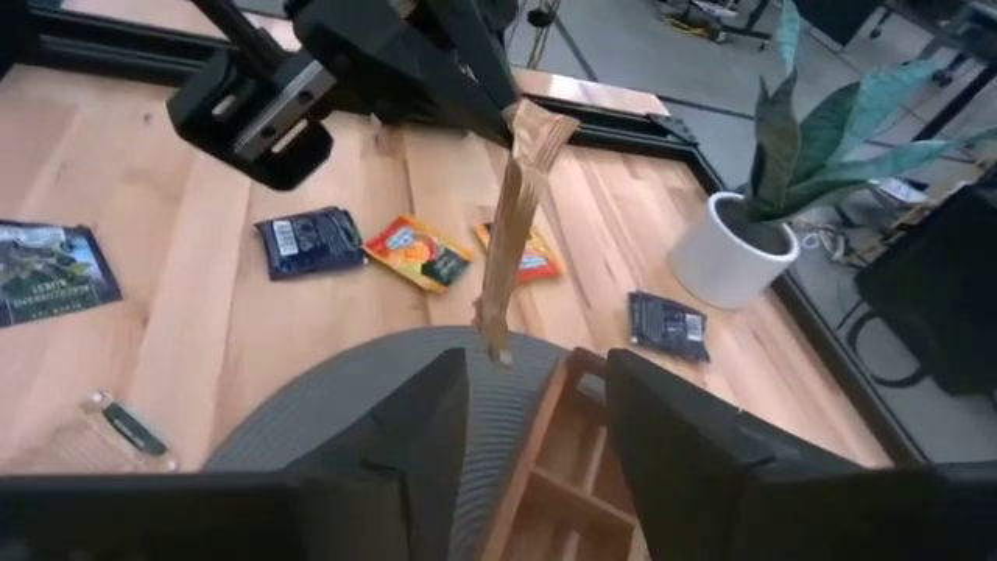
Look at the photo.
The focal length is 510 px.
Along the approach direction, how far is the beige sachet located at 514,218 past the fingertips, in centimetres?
approx. 4.0 centimetres
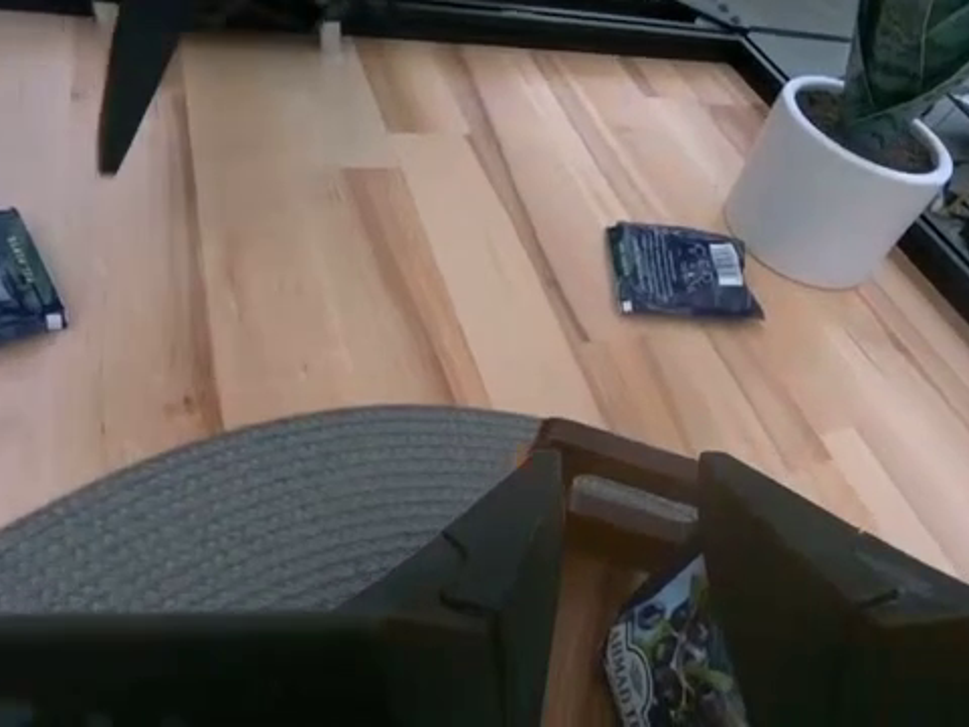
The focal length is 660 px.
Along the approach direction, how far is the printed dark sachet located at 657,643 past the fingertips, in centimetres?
approx. 3.9 centimetres
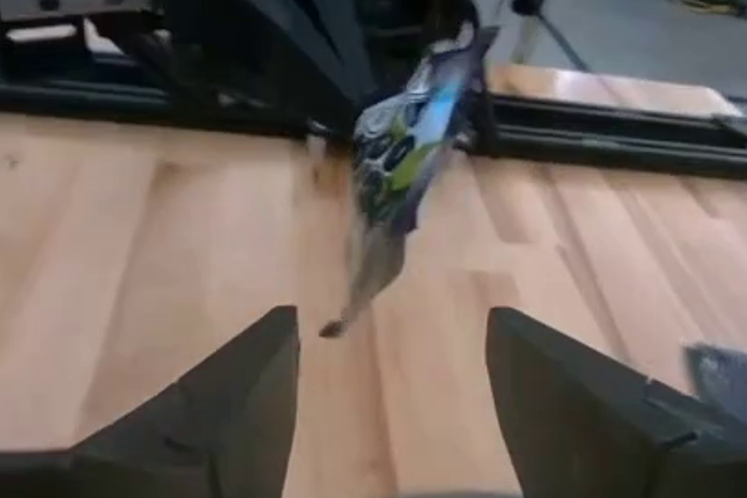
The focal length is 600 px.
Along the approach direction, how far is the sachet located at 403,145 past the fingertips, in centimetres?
approx. 4.0 centimetres
